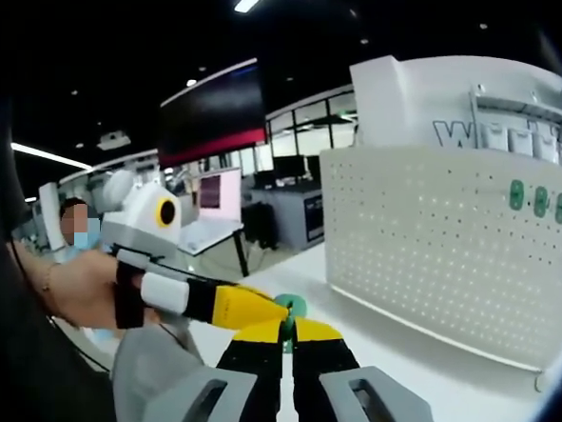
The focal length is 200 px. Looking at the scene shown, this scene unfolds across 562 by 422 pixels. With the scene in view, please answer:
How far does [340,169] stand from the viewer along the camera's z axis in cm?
42.4

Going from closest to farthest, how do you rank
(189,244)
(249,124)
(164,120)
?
1. (249,124)
2. (189,244)
3. (164,120)

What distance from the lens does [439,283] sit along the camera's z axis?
26.8cm

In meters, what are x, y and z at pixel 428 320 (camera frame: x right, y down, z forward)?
(0.306, 0.221, 0.288)

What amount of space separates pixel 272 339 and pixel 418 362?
14.81 inches

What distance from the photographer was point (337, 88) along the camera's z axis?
3425 mm

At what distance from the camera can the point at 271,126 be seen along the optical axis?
531.2 cm

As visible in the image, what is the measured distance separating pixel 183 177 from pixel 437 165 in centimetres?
487.8

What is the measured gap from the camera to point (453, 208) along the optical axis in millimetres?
236

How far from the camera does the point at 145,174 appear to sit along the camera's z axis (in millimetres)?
4747

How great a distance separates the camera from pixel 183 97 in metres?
0.721

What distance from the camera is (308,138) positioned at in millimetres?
4461

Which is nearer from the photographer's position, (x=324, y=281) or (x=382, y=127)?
(x=324, y=281)

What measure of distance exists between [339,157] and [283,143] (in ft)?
16.494

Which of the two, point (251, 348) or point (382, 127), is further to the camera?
point (382, 127)

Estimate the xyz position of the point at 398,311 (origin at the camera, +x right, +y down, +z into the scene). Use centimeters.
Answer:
(26.3, 22.1, 35.3)

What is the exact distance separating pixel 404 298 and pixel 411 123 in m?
2.575

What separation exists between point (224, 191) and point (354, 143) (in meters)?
2.396

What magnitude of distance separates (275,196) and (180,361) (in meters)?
2.552

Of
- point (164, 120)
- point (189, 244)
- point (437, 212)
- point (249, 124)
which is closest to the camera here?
point (437, 212)

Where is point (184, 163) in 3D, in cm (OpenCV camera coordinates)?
(-42.5, -21.6, 80.7)

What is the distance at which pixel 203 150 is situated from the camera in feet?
2.463

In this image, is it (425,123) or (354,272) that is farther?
(425,123)
